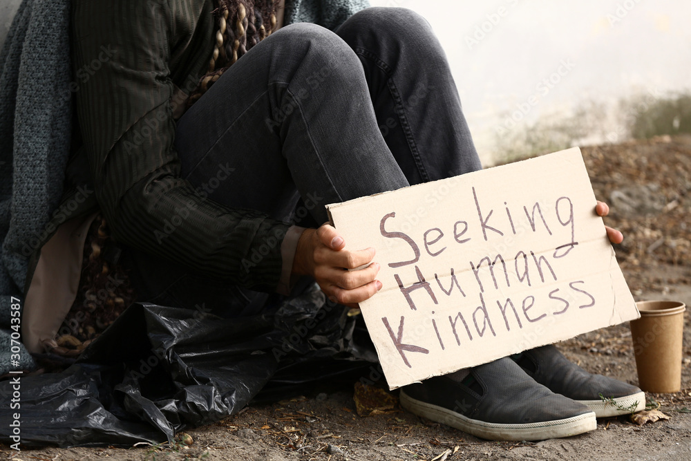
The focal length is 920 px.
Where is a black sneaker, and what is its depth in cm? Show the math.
Pixel: (498, 404)
Opposite edges: (401, 390), (595, 419)
Size in the image = sqrt((595 - 401)^2 + (419 - 390)^2) = 196 px
True size: about 24.0 cm
Distance from the camera = focal length * true size / size in the image = 920 * 24.0 / 196 = 112.7 cm
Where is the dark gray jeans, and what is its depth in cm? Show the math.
Pixel: (316, 135)
Opposite edges: (128, 265), (440, 46)
Size in the image = sqrt((440 - 128)^2 + (265 - 46)^2) = 381 px
True size: about 49.2 cm
Distance from the camera = focal length * true size / size in the image = 920 * 49.2 / 381 = 118.8 cm
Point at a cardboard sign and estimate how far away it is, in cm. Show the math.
Pixel: (485, 267)
Opposite edges: (361, 303), (607, 242)
Size in the image = sqrt((607 - 361)^2 + (303 - 242)^2) = 253 px
True size: about 32.1 cm
Distance from the camera = focal length * true size / size in the image = 920 * 32.1 / 253 = 116.7 cm
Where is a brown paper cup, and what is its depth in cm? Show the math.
Pixel: (658, 345)
Opposite edges: (658, 300), (658, 392)
Size in the image = 392 - 300 = 92 px
True size: about 12.2 cm
Distance from the camera = focal length * true size / size in the image = 920 * 12.2 / 92 = 122.0 cm
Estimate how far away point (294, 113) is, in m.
1.116
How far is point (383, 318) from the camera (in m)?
1.101
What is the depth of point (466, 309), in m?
1.143
